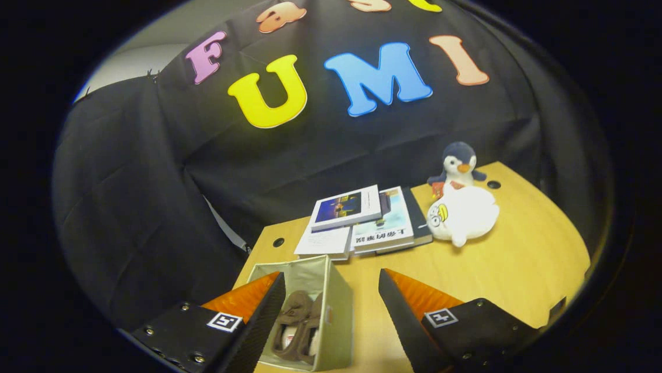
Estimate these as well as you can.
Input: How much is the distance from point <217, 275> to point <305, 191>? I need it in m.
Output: Looks like 0.728 m.
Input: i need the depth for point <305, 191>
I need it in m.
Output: 0.893 m, roughly.
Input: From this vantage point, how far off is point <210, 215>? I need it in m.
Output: Depth: 0.947 m.
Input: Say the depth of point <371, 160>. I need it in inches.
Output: Its depth is about 30.9 in.
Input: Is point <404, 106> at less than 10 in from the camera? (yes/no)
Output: no
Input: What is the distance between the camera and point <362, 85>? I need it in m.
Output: 0.642 m, roughly.
